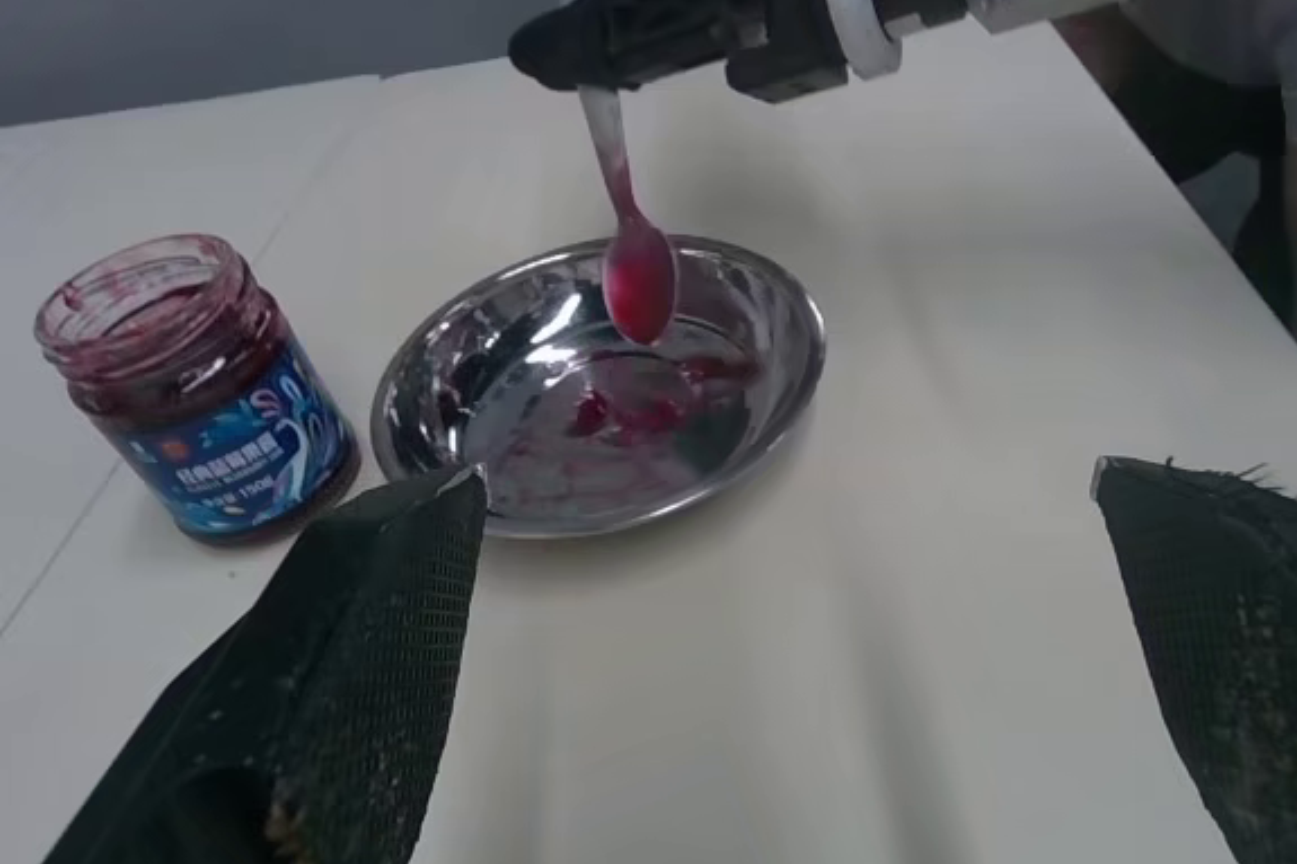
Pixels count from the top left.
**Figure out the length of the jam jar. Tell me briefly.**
Around 87 mm long.

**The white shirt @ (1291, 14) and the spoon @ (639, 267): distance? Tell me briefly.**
Around 695 mm, point to point.

